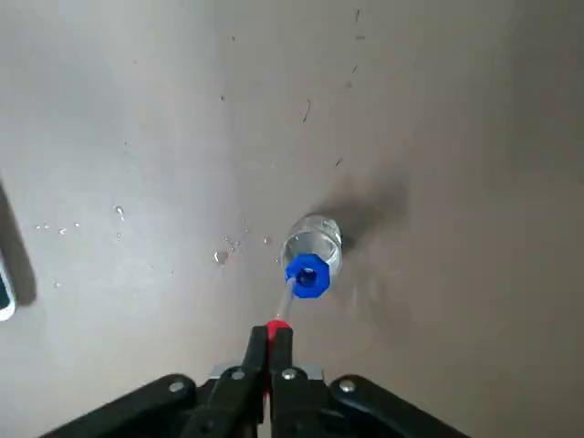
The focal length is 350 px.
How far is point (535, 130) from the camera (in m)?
0.333
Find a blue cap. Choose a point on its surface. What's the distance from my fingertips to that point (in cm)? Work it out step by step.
Where the fingertips would meet: pixel (273, 344), depth ≈ 15.6 cm
Blue cap: pixel (307, 268), depth ≈ 27.7 cm
Ahead = object depth − fingertip depth = 27.7 − 15.6 = 12.1 cm
Right of the fingertips ≈ 1.9 cm
Down from the fingertips ≈ -1.7 cm
Distance = √(ahead² + right² + down²) = √(12.1² + 1.9² + (-1.7)²) = 12.4 cm
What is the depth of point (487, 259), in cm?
36.7
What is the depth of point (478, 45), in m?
0.320
